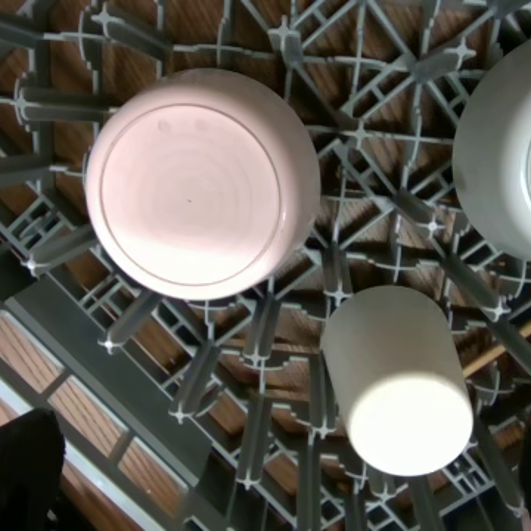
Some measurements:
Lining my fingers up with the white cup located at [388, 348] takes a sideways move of 45 millimeters right.
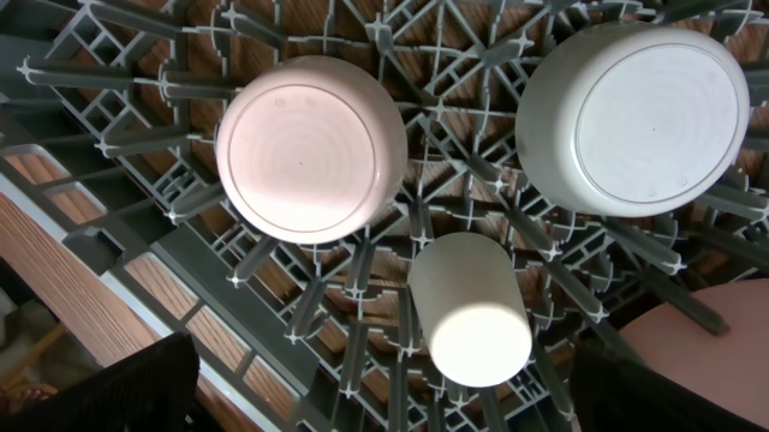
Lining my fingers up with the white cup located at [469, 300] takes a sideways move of 46 millimeters right.
